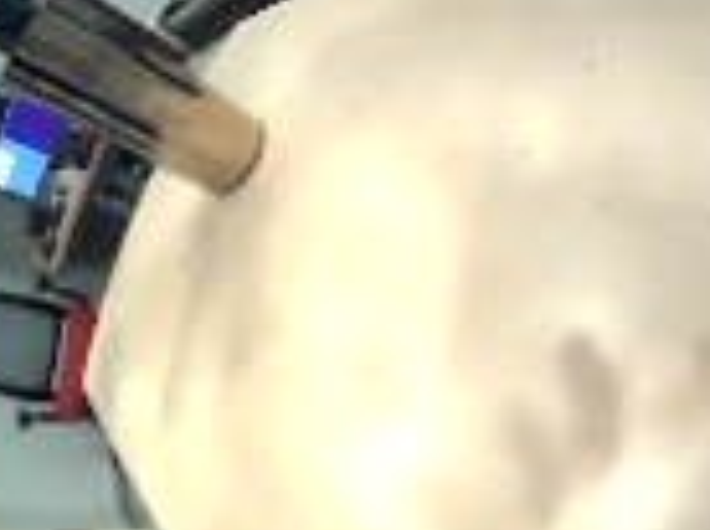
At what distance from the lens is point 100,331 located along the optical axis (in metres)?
0.638

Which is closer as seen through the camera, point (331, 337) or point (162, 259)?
point (331, 337)

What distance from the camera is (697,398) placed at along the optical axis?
131 millimetres

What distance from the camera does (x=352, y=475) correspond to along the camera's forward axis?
23.4 centimetres

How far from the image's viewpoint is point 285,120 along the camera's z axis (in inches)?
17.57

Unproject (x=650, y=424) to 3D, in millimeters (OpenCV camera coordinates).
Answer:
(142, 73, 141)

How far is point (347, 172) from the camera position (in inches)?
13.50

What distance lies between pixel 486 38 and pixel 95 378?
2.457 feet

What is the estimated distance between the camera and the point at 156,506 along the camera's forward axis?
373mm

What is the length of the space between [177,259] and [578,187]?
0.469 meters

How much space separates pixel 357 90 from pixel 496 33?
144mm

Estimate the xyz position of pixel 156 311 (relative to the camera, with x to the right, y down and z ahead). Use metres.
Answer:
(-0.267, 0.054, 0.495)

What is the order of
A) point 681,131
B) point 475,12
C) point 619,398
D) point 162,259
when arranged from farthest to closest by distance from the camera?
point 162,259 > point 475,12 > point 681,131 > point 619,398

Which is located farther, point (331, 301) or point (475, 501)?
point (331, 301)

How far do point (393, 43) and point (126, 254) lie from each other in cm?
55.4

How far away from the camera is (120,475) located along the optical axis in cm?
187.8

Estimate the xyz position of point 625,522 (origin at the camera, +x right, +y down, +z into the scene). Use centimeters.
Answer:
(12.8, 12.1, 12.9)

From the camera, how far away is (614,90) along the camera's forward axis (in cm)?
21.6

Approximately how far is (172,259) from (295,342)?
11.47 inches

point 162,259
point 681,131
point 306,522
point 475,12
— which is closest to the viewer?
point 681,131

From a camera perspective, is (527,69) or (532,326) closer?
(532,326)

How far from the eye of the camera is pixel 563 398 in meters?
0.173

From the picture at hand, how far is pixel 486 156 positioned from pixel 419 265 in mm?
90
